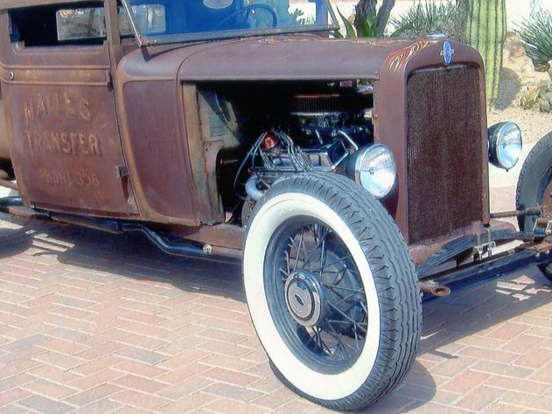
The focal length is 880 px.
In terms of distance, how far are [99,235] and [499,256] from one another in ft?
10.1

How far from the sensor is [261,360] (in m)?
3.88

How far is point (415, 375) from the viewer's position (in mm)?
3632

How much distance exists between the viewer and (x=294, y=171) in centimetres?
404

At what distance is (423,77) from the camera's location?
3651mm

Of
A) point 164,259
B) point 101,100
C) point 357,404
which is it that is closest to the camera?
point 357,404

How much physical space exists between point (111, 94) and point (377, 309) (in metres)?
2.01

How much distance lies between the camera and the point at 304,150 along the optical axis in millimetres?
4048

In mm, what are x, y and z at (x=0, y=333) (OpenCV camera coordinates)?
(-1363, 622, 4357)

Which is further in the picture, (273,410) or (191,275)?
(191,275)

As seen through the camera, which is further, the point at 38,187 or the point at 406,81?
the point at 38,187

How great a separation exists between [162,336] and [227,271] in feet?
3.54

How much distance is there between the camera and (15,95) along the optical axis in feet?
16.4

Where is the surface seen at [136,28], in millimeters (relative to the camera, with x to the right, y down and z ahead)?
(-697, -888, 4326)

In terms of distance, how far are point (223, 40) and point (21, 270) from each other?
2.00 m

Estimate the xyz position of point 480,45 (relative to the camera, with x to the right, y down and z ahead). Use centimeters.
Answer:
(235, -185, 997)

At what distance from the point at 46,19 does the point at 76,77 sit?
37.9 inches

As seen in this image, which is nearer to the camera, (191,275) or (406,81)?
(406,81)

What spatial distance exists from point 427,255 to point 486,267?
28cm

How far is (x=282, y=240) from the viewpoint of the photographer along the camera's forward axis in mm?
3560

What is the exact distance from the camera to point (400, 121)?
3559 mm

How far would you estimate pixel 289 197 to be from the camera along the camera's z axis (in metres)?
3.37

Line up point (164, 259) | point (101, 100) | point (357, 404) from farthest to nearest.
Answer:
point (164, 259), point (101, 100), point (357, 404)
